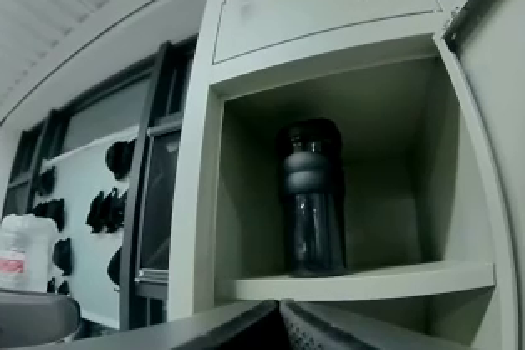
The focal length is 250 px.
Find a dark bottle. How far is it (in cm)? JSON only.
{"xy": [313, 196], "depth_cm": 28.9}
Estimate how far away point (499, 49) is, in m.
0.144
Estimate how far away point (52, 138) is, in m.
2.215
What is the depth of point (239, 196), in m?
0.302
